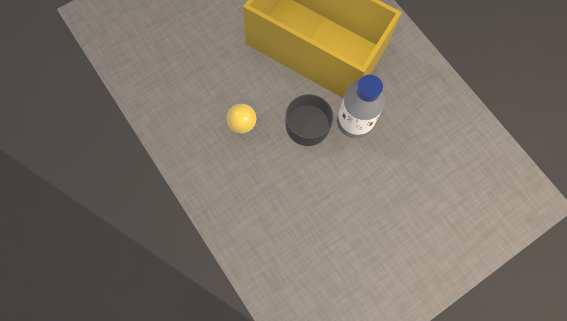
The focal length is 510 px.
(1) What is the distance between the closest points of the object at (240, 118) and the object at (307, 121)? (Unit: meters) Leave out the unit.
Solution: 0.039
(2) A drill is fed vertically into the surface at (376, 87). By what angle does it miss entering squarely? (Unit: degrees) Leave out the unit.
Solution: 0
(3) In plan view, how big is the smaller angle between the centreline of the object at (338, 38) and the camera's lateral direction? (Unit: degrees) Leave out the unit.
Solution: 31
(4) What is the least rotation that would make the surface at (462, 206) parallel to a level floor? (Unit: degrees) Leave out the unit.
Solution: 0
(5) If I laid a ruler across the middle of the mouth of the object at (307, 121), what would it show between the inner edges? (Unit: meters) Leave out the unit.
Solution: 0.061
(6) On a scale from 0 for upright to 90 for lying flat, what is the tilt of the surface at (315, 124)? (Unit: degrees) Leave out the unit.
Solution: 90
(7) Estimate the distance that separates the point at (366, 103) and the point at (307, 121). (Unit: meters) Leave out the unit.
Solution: 0.112
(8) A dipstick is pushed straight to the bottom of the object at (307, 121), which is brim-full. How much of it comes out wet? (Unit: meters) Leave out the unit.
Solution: 0.031
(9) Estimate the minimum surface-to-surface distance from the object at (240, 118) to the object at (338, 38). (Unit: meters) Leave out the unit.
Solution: 0.089
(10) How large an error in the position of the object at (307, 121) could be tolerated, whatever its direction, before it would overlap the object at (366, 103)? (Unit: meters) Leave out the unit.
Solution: 0.010
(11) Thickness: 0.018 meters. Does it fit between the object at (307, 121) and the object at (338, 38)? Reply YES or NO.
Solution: YES
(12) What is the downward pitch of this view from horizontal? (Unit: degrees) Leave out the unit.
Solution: 72
